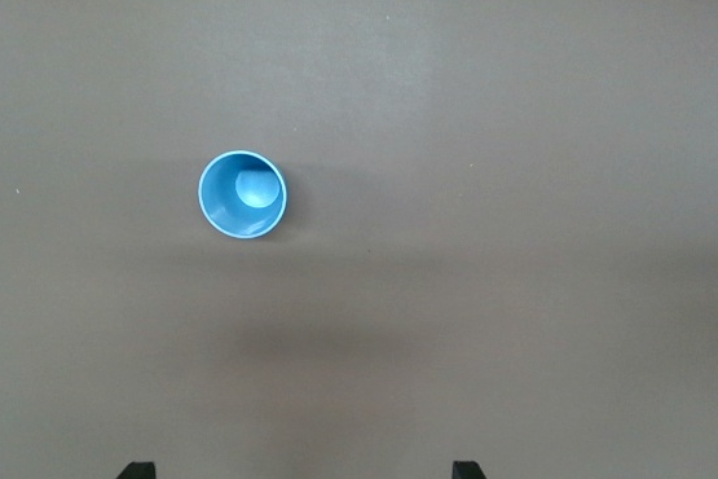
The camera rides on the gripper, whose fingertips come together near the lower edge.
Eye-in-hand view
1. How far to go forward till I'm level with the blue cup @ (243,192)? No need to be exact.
0.40 m
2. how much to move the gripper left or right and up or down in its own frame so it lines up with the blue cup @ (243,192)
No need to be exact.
left by 0.09 m, up by 0.13 m
